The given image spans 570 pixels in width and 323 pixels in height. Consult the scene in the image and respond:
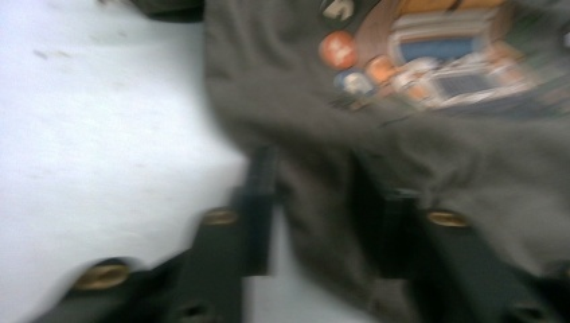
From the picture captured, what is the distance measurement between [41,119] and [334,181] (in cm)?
10.7

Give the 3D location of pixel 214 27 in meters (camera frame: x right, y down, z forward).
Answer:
(-0.030, -0.056, 0.121)

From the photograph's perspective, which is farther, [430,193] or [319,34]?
[319,34]

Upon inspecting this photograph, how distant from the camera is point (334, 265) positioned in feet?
0.281

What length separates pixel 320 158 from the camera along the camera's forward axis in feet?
0.340

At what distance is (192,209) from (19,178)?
5.5cm

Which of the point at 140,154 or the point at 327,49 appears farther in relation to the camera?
the point at 327,49

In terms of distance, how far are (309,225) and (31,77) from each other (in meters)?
0.119

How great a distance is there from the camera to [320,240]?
89mm

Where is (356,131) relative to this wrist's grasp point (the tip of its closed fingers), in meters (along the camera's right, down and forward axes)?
(0.019, -0.020, 0.003)

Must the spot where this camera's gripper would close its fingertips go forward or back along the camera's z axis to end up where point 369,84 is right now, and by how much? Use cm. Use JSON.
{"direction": "forward", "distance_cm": 3.5}

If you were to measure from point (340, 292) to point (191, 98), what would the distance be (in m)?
0.094

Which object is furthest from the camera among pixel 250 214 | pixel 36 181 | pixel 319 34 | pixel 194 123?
pixel 319 34

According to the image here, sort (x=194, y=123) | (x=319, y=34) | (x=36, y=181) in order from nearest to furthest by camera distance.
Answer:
(x=36, y=181) < (x=194, y=123) < (x=319, y=34)

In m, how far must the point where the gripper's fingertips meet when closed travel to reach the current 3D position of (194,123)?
0.052

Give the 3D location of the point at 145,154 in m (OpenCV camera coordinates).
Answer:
(-0.051, -0.003, 0.107)

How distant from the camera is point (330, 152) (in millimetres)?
105

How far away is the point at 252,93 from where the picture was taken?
0.114 m

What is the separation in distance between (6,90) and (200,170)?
0.077 metres

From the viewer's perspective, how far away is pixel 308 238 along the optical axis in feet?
0.291

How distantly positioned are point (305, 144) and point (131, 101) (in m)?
0.072

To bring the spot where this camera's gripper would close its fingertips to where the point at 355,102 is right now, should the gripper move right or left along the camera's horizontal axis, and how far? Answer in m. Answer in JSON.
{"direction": "right", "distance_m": 0.022}

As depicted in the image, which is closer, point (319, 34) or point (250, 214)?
point (250, 214)

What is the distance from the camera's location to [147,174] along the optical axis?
0.103 meters

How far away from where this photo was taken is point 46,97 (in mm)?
108

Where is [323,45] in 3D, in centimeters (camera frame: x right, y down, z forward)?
(1.9, -5.8, 14.5)

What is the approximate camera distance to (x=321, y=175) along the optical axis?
102 mm
